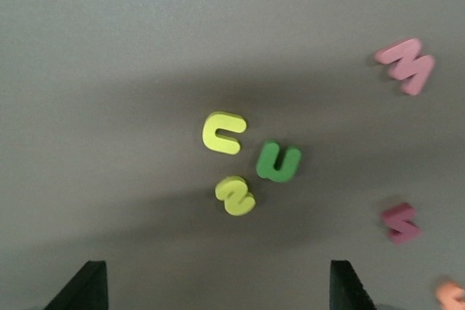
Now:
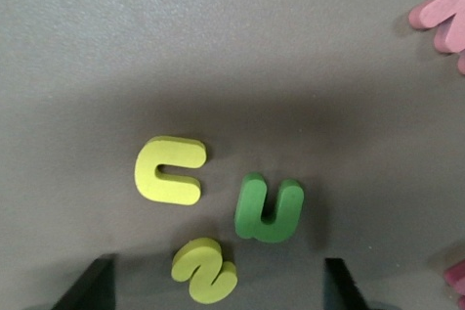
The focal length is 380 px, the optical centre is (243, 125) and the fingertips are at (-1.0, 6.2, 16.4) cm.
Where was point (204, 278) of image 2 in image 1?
[235, 199]
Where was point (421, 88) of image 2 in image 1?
[378, 98]
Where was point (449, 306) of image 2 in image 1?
[380, 234]
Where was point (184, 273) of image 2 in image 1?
[222, 195]
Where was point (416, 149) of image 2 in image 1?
[371, 134]
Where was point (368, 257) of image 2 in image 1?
[334, 199]
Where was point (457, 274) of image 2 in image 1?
[388, 214]
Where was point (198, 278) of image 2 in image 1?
[231, 199]
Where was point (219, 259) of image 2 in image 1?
[245, 189]
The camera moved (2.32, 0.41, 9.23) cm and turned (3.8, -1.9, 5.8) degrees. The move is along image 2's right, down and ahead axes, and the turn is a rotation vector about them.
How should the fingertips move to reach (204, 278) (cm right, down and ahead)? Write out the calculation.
In image 1: (235, 199)
Lens distortion: small
Without the rotation = (235, 199) rotated by (-3.8, 1.9, -5.8) degrees = (256, 225)
Shift in y = 225 - 278 = -53 px
Pixels from centre = 225 - 125 = 100 px
Depth = (focal length * move down - pixels from centre * move ahead) / shift = (380 * 0.41 - 100 * 9.23) / (-53) = (155.8 - 923) / (-53) = -767.2 / (-53) = 14.5 cm
Right of the camera = (x - centre x) * depth / focal length = (204 - 243) * 14.5 / 380 = -1.5 cm
Down from the camera = (y - centre y) * depth / focal length = (278 - 125) * 14.5 / 380 = 5.8 cm
Offset = (right, down, depth) - fingertips = (-1.5, 5.8, 14.5) - (-1.0, 6.2, 16.4) = (-0.5, -0.4, -1.9) cm
Between the fingers? yes
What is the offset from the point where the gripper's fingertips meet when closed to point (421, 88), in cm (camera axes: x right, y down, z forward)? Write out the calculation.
In image 1: (378, 98)
Lens distortion: small
Without the rotation = (378, 98) rotated by (-3.8, 1.9, -5.8) degrees = (390, 109)
Shift in x = 390 - 421 = -31 px
Pixels from centre = 390 - 243 = 147 px
Depth = (focal length * move right - pixels from centre * move ahead) / shift = (380 * 2.32 - 147 * 9.23) / (-31) = (881.6 - 1356.81) / (-31) = -475.21 / (-31) = 15.3 cm
Right of the camera = (x - centre x) * depth / focal length = (421 - 243) * 15.3 / 380 = 7.2 cm
Down from the camera = (y - centre y) * depth / focal length = (88 - 125) * 15.3 / 380 = -1.5 cm
Offset = (right, down, depth) - fingertips = (7.2, -1.5, 15.3) - (-1.0, 6.2, 16.4) = (8.2, -7.7, -1.1) cm
Between the fingers? no
